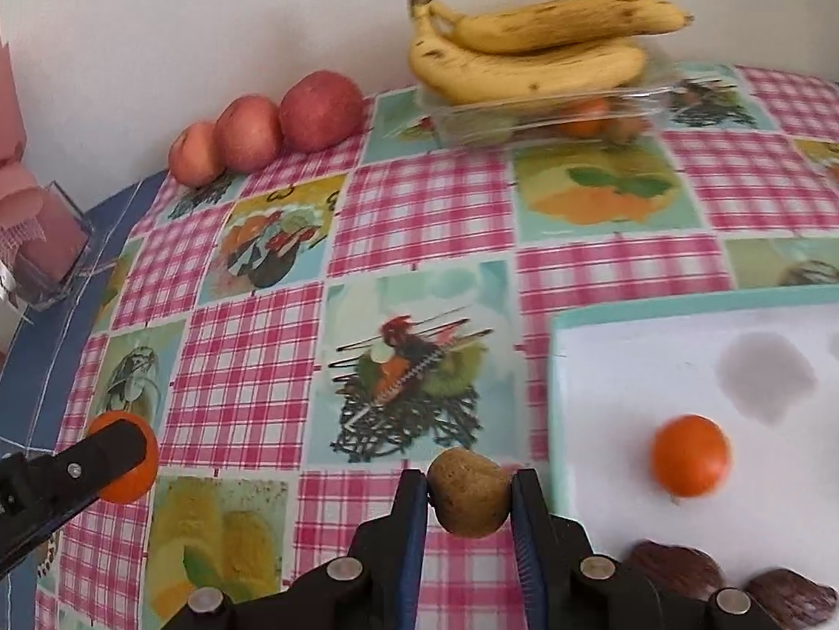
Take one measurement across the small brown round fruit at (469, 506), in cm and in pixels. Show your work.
Physical span ≈ 2.4 cm
Edges: (469, 450), (469, 537)
Span in pixels = 537 - 450 = 87 px
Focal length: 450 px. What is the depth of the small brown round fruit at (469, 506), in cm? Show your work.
Depth = focal length · physical span / span in pixels = 450 · 2.4 / 87 = 12.4 cm
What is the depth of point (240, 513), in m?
0.224
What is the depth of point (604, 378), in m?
0.213
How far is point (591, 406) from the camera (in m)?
0.209
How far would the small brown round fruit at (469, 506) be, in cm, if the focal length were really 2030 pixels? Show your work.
Depth = focal length · physical span / span in pixels = 2030 · 2.4 / 87 = 56.0 cm
